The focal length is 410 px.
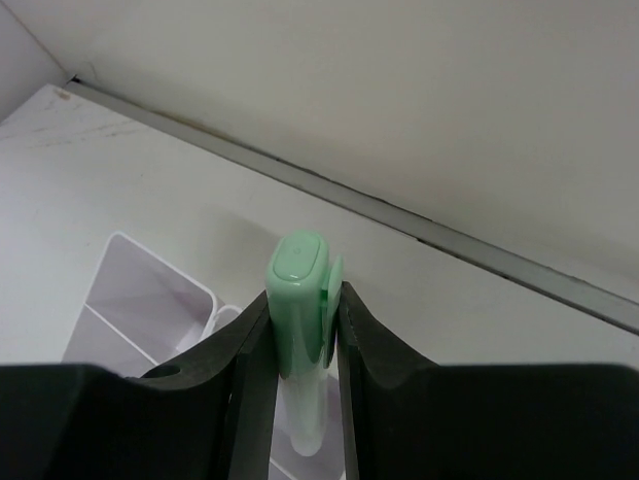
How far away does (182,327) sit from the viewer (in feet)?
1.09

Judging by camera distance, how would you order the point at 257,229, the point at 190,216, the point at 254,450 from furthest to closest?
the point at 190,216
the point at 257,229
the point at 254,450

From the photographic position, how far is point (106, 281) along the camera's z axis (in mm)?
261

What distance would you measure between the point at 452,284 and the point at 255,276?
17.1 cm

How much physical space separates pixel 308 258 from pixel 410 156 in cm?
22.6

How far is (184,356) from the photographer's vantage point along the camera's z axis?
0.274ft

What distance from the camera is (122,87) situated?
554mm

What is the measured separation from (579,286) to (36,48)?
0.77 meters

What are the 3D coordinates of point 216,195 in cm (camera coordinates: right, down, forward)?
(-10.8, -4.7, 43.1)

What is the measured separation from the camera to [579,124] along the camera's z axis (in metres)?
0.21

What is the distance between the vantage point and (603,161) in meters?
0.22

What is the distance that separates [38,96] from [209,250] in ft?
1.42

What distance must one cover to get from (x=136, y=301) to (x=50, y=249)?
0.762 ft

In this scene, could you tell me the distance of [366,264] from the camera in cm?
35.5

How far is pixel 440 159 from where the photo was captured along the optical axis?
11.81 inches

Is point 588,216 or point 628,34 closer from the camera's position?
point 628,34

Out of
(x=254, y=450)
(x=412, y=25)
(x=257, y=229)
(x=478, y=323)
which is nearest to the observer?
(x=254, y=450)

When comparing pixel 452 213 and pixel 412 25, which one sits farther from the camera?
pixel 452 213

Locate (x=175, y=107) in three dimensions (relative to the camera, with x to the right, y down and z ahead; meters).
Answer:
(-0.181, -0.166, 0.510)

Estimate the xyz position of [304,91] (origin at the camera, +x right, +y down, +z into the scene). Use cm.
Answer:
(-1.2, -12.0, 32.8)

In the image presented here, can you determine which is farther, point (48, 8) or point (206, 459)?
point (48, 8)

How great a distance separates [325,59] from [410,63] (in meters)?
0.07

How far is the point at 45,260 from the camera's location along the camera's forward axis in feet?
1.43
